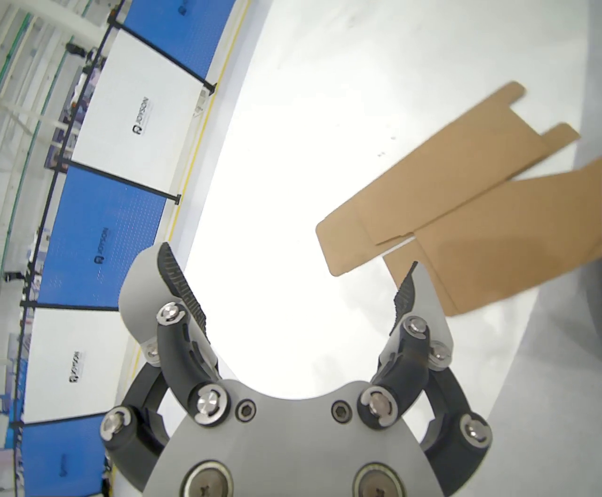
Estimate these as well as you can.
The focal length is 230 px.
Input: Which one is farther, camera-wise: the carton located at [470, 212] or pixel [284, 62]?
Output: pixel [284, 62]
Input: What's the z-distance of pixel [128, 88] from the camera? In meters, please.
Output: 2.085 m
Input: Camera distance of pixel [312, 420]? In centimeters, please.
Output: 5.6 cm
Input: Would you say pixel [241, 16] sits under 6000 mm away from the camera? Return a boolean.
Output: true
